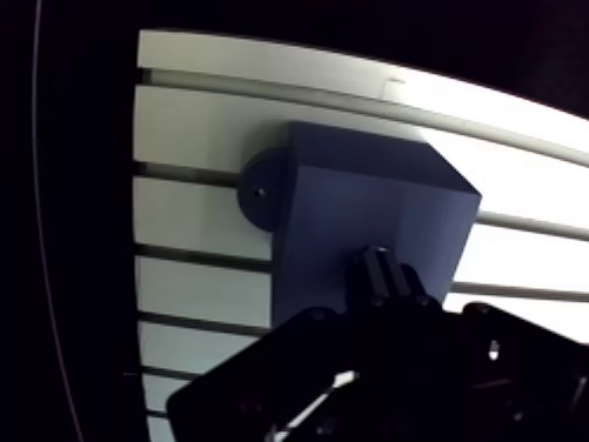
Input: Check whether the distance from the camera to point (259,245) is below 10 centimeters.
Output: No.
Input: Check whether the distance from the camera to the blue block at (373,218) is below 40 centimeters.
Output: Yes.
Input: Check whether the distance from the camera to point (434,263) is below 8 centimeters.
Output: No.
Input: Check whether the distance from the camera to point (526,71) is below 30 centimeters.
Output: Yes.
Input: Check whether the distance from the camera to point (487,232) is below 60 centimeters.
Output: Yes.
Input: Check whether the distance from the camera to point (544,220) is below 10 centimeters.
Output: No.
